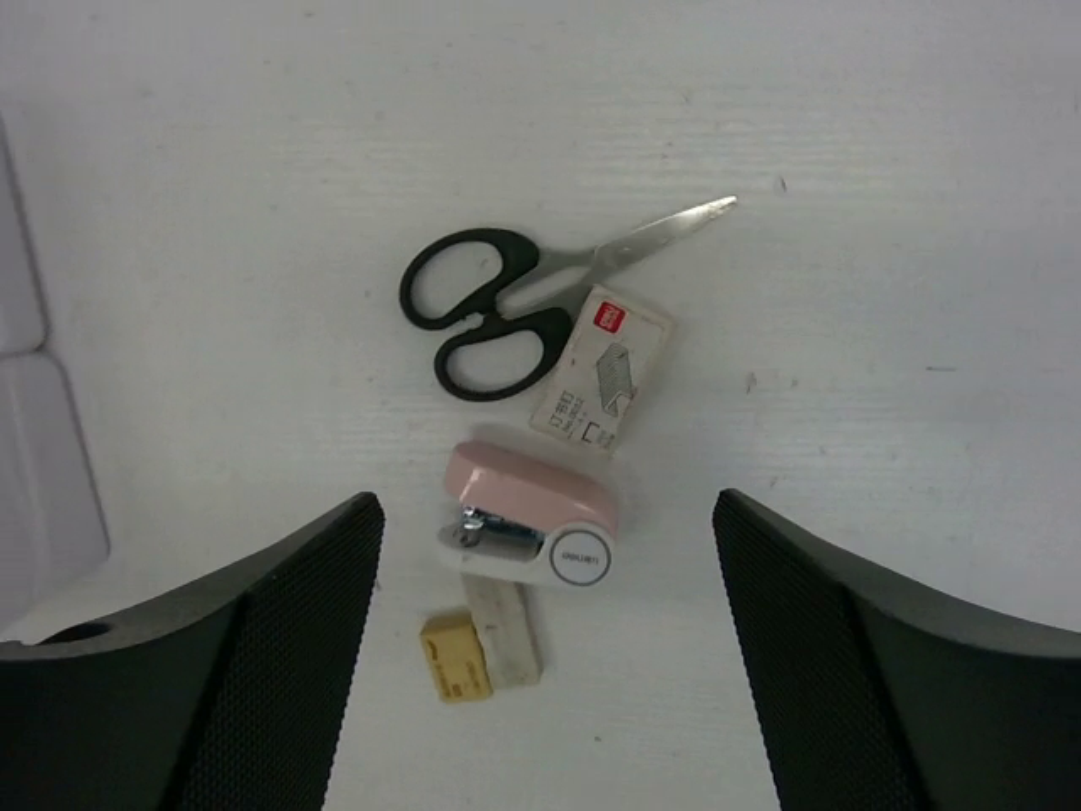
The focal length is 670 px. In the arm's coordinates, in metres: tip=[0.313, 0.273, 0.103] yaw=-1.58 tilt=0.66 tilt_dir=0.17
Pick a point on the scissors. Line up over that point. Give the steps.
Scissors: at (583, 276)
Spot straight below the gripper: (581, 417)
Error right in the picture ≈ -0.001 m
Error up in the picture ≈ 0.046 m
Picture right, in the arm's axes = (cos(yaw), sin(yaw)) = (cos(-1.58), sin(-1.58)) = (-0.009, -1.000)
Picture up, in the arm's axes = (-sin(yaw), cos(yaw)) = (1.000, -0.009)
Move = error right * picture right + error up * picture up = -0.001 * (-0.009, -1.000) + 0.046 * (1.000, -0.009) = (0.046, 0.001) m
Target = tip + move = (0.313, 0.273) + (0.046, 0.001) = (0.359, 0.274) m
Length of the move = sqrt(0.046^2 + 0.001^2) = 0.046 m
Lined up before moving (within 0.02 m)? 0.046 >= 0.02, so no
